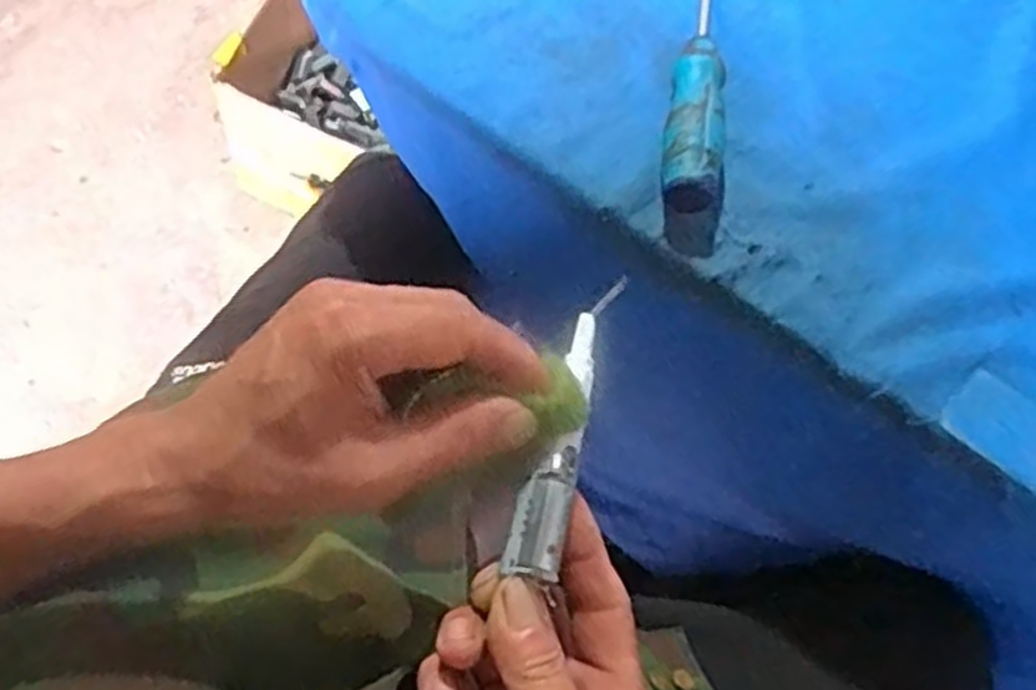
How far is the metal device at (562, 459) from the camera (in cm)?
34.6
